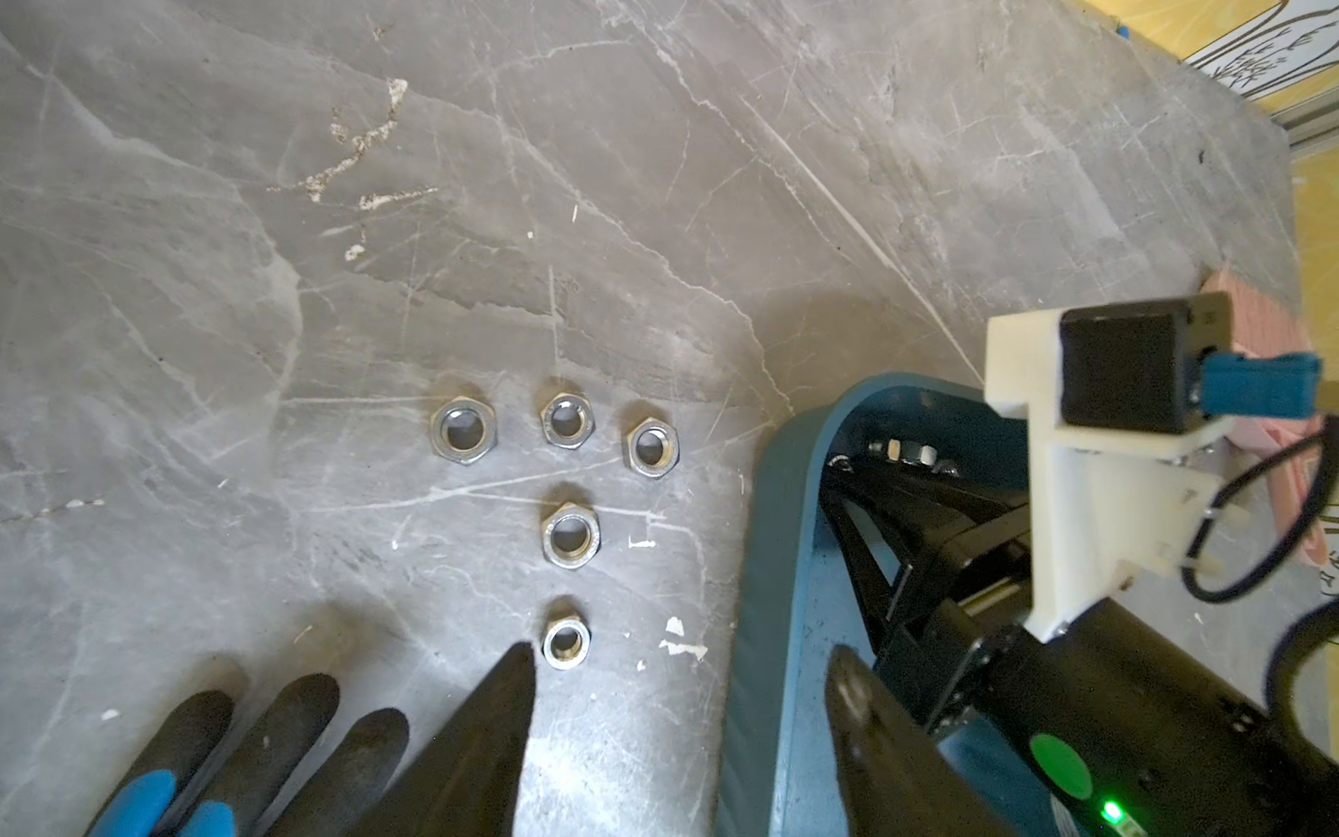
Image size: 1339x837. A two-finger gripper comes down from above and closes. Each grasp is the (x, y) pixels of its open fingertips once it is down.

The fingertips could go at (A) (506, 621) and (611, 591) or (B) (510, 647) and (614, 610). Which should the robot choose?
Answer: B

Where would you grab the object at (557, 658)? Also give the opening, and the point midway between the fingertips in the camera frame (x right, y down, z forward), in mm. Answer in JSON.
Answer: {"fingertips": [[515, 661], [614, 613]], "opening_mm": 43, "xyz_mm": [-45, 91, 198]}

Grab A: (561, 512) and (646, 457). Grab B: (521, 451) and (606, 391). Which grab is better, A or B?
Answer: B

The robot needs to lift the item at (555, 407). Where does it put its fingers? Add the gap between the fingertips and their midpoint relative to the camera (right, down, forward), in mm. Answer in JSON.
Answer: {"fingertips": [[542, 375], [588, 471]], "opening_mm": 44, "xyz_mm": [-47, 7, 205]}

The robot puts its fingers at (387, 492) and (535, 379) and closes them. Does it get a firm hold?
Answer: Yes

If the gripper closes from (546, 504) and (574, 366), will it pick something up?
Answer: No

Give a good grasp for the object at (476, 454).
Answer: [[438, 487], [492, 379]]

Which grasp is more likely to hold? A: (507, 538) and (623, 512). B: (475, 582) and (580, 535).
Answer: A

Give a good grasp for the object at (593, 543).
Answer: [[522, 573], [612, 494]]

